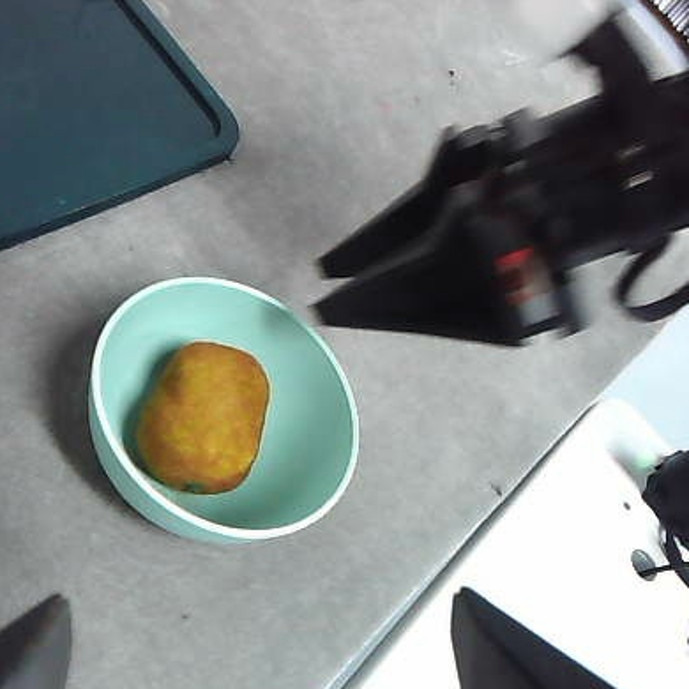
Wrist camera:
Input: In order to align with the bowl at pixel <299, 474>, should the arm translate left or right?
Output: Right
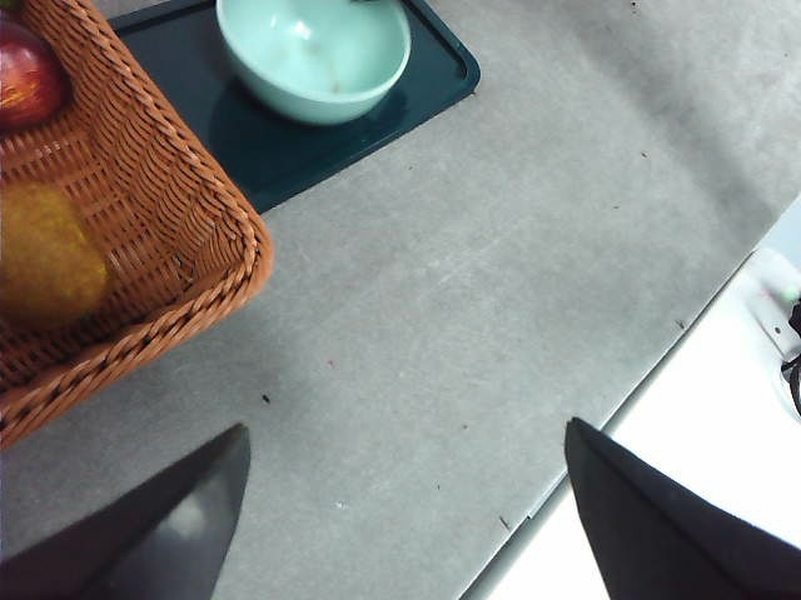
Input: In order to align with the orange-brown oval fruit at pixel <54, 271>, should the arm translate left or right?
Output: Left
